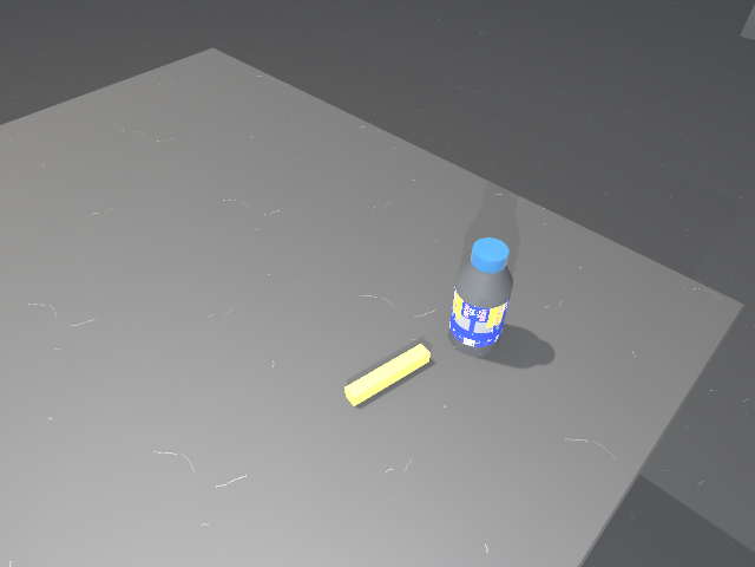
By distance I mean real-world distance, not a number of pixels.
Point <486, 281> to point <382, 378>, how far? 12.5 centimetres
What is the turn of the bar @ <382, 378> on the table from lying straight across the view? 35 degrees
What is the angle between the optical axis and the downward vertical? 45 degrees
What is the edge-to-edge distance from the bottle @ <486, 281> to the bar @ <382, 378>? 3.0 centimetres
